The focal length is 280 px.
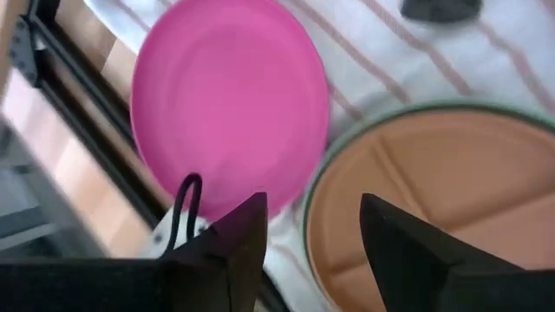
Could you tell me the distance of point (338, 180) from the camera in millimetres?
218

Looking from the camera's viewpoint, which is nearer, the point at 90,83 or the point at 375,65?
the point at 375,65

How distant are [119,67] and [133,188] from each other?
0.437 ft

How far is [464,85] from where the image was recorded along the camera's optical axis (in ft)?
0.61

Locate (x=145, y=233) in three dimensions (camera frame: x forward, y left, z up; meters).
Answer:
(0.321, 0.155, -0.086)

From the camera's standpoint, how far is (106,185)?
13.26 inches

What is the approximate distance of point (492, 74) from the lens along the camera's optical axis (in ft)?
0.59

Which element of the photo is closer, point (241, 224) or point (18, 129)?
point (241, 224)

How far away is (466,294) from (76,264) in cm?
6.3

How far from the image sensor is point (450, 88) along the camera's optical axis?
19.0cm

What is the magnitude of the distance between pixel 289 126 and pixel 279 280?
144 mm

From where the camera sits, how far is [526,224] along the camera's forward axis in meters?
0.18

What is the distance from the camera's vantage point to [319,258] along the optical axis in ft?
0.75

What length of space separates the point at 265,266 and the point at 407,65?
0.21 metres

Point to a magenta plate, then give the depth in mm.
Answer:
(230, 104), 241 mm

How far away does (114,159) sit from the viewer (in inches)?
12.28

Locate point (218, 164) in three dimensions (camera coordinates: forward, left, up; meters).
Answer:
(0.258, 0.057, -0.005)
